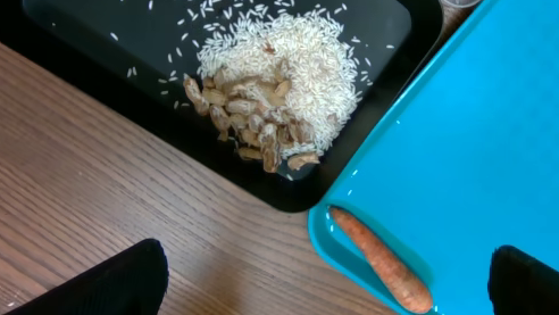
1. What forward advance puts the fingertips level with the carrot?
158 mm
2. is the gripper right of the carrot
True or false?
false
